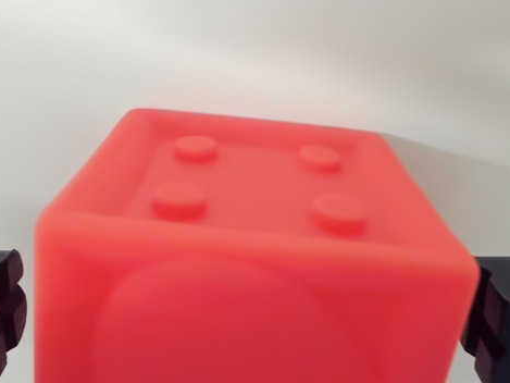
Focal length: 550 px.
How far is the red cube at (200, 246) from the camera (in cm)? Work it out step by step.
Physical size ≈ 5.3 cm
Edges: (36, 246), (462, 246)
Size in the image = 462 - 36 = 426 px
Distance = focal length × physical size / size in the image = 550 × 5.3 / 426 = 6.8 cm
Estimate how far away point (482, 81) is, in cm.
11.1
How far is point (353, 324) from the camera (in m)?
0.070
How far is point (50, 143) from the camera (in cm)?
11.4
